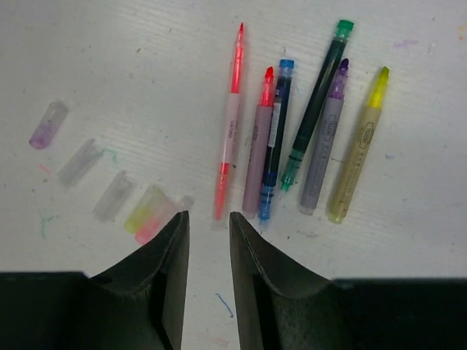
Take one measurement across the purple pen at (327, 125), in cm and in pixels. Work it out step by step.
Real size ~ 10.7 cm
Edge pixels: (305, 214), (345, 59)
Size in pixels = sqrt((345 - 305)**2 + (214 - 59)**2) = 160 px
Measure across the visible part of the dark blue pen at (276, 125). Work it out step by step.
Real size ~ 11.5 cm
Edge pixels: (262, 224), (287, 59)
Size in pixels = sqrt((287 - 262)**2 + (224 - 59)**2) = 167 px
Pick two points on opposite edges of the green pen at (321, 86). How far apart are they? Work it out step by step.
Real size ~ 11.4 cm
Edge pixels: (283, 189), (347, 20)
Size in pixels = sqrt((347 - 283)**2 + (189 - 20)**2) = 181 px
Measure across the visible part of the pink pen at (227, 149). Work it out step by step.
Real size ~ 13.8 cm
Edge pixels: (218, 221), (243, 25)
Size in pixels = sqrt((243 - 218)**2 + (221 - 25)**2) = 198 px
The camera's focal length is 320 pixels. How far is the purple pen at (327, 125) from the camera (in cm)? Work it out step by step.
Depth = focal length * real size / size in pixels = 320 * 10.7 / 160 = 21.4 cm
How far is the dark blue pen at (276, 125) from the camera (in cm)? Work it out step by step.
Depth = focal length * real size / size in pixels = 320 * 11.5 / 167 = 22.0 cm
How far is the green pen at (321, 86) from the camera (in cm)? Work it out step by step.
Depth = focal length * real size / size in pixels = 320 * 11.4 / 181 = 20.2 cm
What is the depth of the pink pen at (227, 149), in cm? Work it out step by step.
Depth = focal length * real size / size in pixels = 320 * 13.8 / 198 = 22.3 cm
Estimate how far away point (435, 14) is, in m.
0.191
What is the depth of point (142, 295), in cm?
5.9
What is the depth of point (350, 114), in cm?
21.1
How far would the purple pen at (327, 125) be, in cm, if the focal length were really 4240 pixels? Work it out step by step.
Depth = focal length * real size / size in pixels = 4240 * 10.7 / 160 = 283.6 cm
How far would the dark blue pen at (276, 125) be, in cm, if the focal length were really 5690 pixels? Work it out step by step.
Depth = focal length * real size / size in pixels = 5690 * 11.5 / 167 = 391.8 cm
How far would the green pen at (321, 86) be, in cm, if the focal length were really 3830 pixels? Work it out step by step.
Depth = focal length * real size / size in pixels = 3830 * 11.4 / 181 = 241.2 cm
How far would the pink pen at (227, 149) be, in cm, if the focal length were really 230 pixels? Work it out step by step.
Depth = focal length * real size / size in pixels = 230 * 13.8 / 198 = 16.0 cm
